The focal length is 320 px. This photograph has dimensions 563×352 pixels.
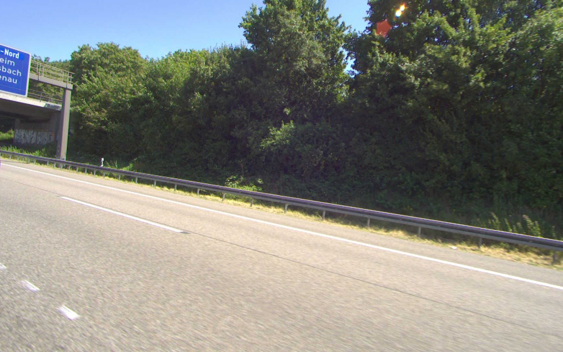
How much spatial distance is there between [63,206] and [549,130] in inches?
710

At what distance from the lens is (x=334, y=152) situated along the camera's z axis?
18.6m

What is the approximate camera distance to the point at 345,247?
833cm

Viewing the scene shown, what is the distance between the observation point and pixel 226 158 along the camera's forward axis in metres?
23.2

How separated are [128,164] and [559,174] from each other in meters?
29.3

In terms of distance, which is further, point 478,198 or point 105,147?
point 105,147

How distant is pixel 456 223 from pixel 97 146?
31.7 meters

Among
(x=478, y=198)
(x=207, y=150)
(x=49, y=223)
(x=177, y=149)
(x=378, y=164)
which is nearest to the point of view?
(x=49, y=223)

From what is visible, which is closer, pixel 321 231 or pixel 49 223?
pixel 49 223

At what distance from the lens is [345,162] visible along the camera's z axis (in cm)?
1880

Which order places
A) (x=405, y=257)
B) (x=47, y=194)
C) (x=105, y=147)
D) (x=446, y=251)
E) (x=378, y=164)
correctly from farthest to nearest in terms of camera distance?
(x=105, y=147)
(x=378, y=164)
(x=47, y=194)
(x=446, y=251)
(x=405, y=257)

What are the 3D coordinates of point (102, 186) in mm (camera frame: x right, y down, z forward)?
(-9135, 542, 16435)

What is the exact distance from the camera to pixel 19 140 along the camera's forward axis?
48346 millimetres

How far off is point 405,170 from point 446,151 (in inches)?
83.4

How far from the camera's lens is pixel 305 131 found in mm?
19708

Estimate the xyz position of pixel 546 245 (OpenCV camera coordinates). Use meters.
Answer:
(8.21, 2.06, 9.57)

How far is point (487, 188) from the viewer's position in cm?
1476

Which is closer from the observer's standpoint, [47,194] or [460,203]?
[47,194]

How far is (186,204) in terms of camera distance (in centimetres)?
1319

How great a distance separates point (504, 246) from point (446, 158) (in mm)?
4505

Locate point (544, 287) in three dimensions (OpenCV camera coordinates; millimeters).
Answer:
(5503, 2248, 6449)

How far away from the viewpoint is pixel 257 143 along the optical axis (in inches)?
845

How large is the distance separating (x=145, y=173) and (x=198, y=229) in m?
18.7
